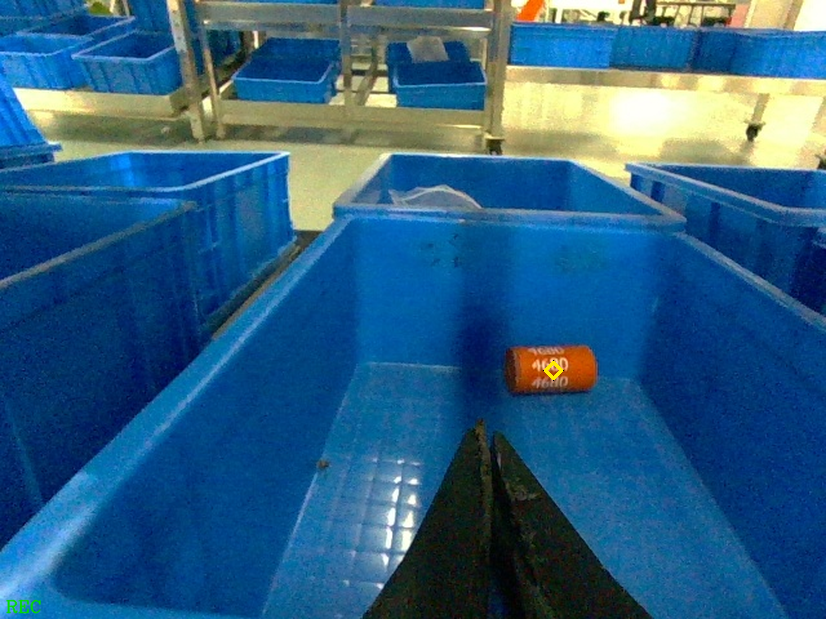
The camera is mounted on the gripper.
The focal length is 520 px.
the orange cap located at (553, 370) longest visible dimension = 8.6 cm
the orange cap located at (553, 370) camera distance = 48.3 cm
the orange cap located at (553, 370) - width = 4.4 cm
